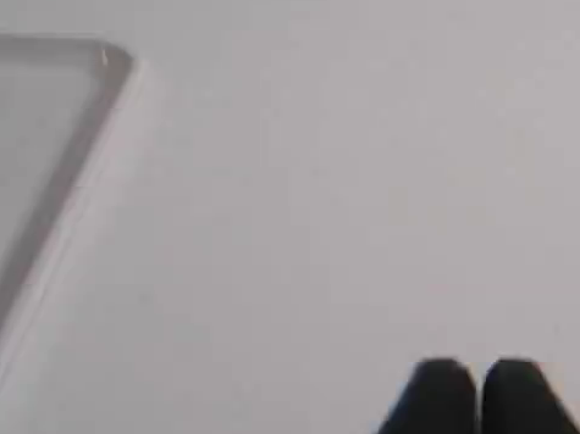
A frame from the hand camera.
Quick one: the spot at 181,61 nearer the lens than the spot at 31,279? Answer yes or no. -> no
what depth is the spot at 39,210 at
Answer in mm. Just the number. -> 436
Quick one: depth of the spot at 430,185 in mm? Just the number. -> 453
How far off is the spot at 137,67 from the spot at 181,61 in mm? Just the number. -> 26
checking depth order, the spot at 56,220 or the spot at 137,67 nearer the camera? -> spot at 56,220
